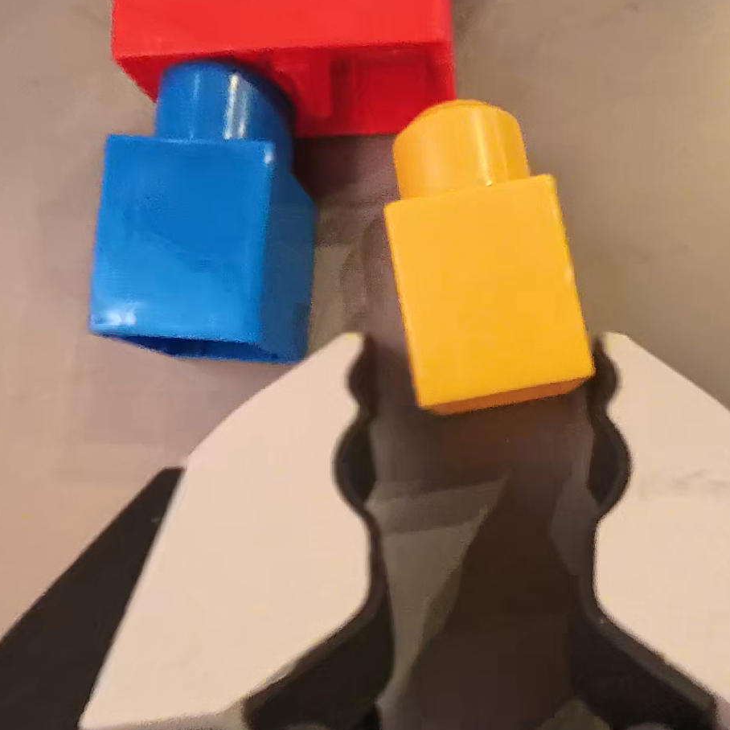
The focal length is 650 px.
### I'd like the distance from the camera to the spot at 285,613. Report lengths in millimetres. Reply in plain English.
The spot at 285,613 has a depth from the camera of 73 millimetres.

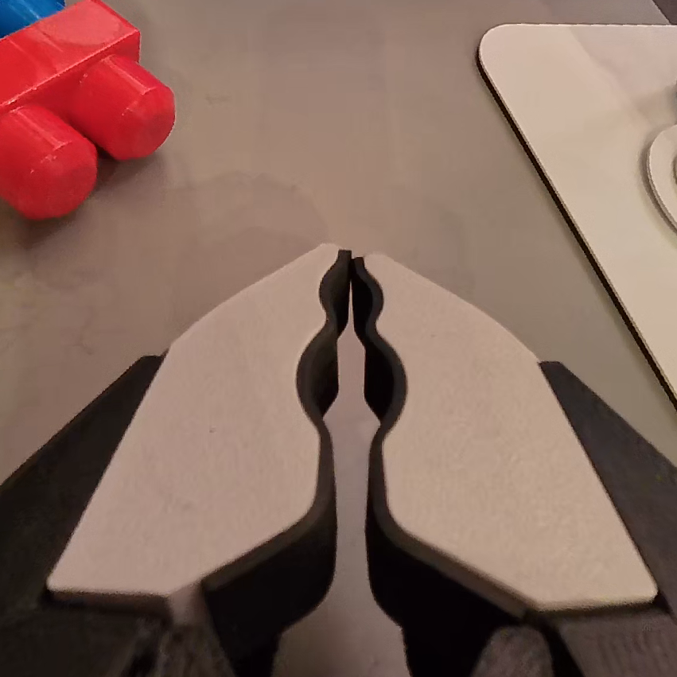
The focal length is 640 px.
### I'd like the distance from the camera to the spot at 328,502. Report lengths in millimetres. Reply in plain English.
The spot at 328,502 has a depth from the camera of 77 millimetres.

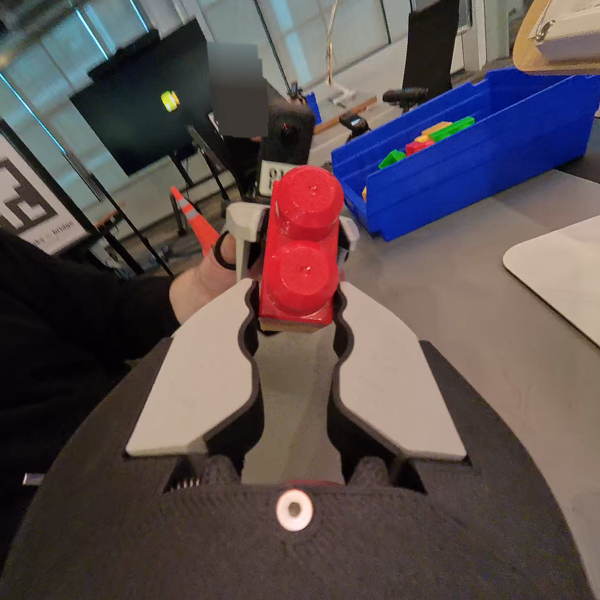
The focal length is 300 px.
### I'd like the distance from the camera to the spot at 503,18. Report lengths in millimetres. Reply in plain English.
The spot at 503,18 has a depth from the camera of 3821 millimetres.

